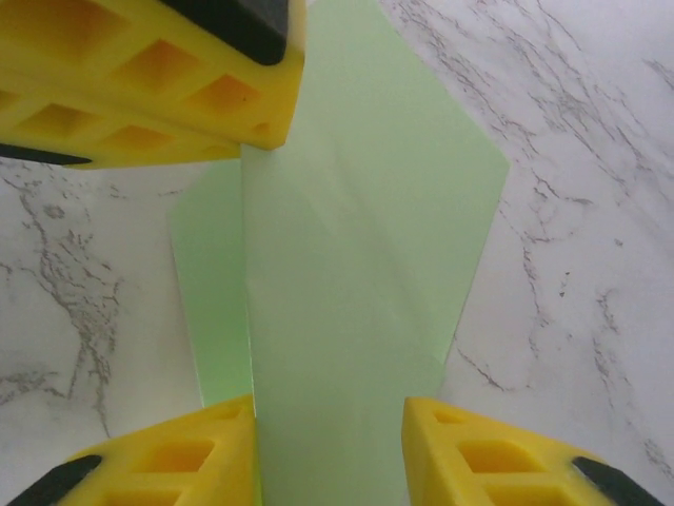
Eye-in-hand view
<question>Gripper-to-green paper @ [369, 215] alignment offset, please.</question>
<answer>right by 1.0 cm, then up by 2.4 cm</answer>
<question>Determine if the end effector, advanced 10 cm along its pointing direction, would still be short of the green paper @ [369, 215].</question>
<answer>no</answer>
